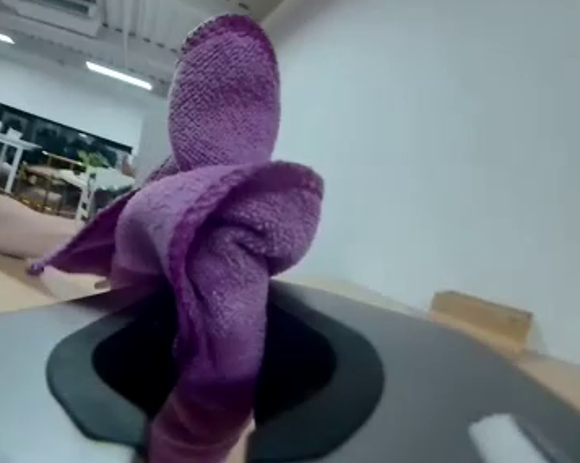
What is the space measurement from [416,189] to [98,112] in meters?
4.696

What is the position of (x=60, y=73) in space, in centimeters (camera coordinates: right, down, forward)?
(-384.8, -250.4, 241.8)

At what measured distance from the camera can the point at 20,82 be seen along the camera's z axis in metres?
2.043

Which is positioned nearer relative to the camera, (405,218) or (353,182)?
(405,218)

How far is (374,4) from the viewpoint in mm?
902

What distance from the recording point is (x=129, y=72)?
3.048 metres

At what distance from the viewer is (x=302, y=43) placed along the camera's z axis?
1356 millimetres

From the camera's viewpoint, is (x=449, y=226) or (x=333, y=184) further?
(x=333, y=184)

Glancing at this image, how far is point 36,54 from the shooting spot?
79.38 inches

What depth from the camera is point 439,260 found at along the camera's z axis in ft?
2.390

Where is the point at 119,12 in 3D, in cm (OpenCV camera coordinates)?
(-210.5, -276.8, 182.0)

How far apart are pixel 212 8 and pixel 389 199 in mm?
2431

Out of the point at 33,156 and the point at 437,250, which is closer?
the point at 437,250

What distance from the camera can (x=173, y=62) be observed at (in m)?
2.908

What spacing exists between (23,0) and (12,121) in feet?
7.230

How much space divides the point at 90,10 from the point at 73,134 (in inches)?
87.14

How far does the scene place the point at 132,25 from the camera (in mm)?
2109

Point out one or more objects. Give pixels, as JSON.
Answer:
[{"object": "cloth", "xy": [223, 223]}]
